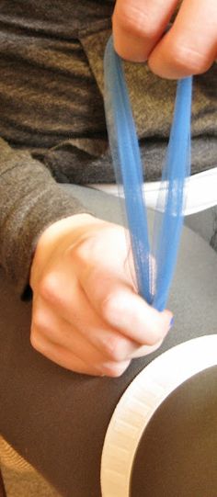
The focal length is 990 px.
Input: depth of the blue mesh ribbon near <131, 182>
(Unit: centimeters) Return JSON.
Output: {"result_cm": 53.3}
